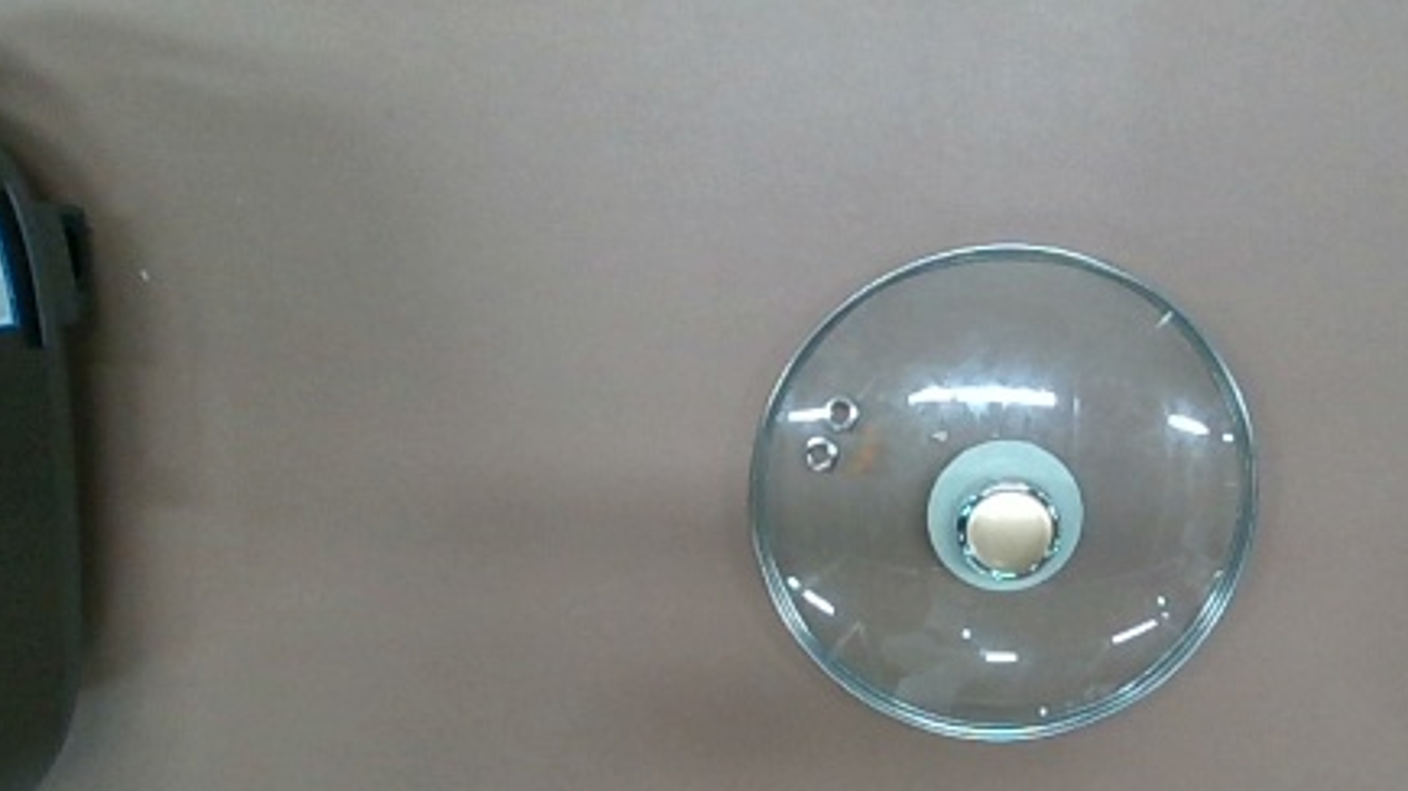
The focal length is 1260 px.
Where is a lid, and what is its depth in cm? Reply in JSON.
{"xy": [1007, 458], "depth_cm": 58.1}
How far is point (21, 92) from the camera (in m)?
0.552
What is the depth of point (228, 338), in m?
0.581
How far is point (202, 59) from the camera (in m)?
0.548
